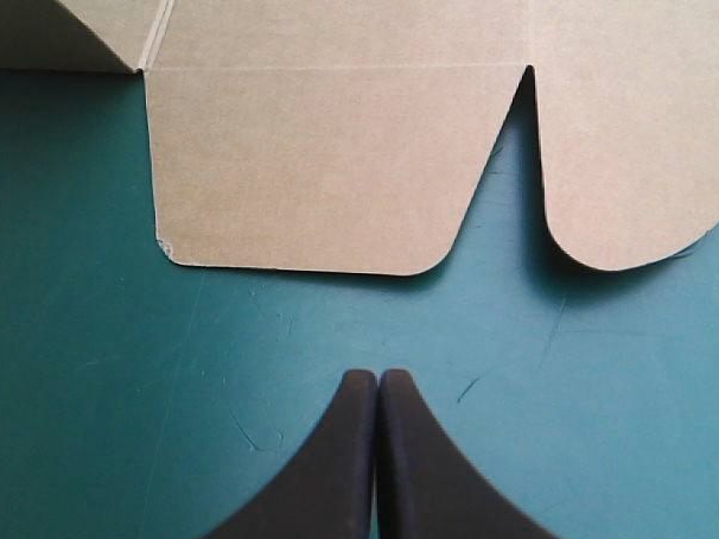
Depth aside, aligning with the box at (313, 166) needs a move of 2.7 cm left and 1.9 cm up.
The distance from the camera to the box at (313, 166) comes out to 25.8 cm.
